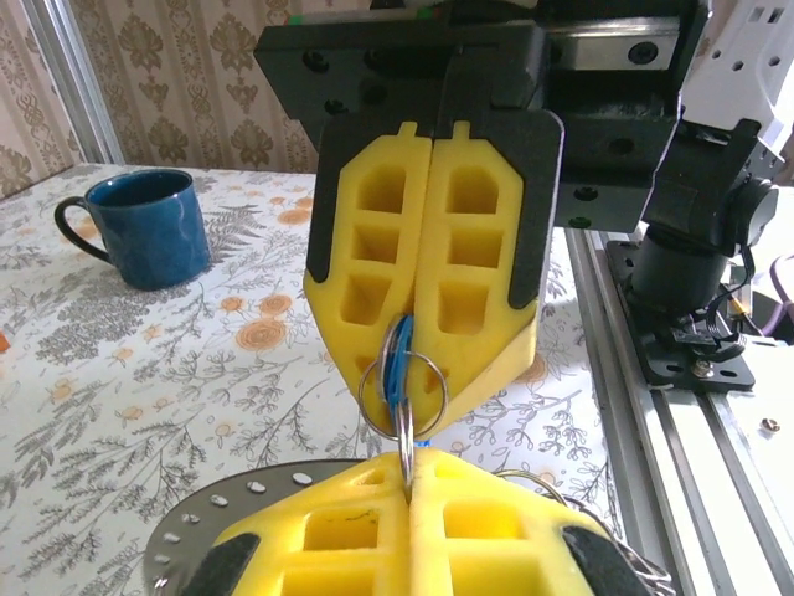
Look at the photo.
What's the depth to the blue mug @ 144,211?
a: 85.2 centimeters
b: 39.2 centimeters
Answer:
b
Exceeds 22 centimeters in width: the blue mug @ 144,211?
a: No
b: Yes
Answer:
a
